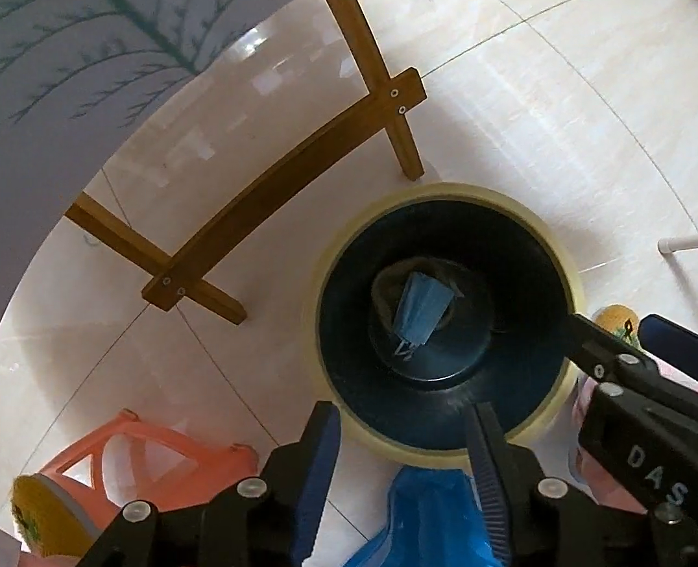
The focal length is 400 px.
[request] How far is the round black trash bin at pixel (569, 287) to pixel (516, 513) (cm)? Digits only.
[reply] 28.3
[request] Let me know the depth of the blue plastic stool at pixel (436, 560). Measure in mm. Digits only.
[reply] 359
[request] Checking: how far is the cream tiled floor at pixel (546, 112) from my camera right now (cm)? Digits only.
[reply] 57.5
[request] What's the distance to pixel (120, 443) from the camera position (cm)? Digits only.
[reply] 67.0
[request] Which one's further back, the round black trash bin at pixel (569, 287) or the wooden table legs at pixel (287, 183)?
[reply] wooden table legs
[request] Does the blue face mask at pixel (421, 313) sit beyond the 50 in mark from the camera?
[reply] no
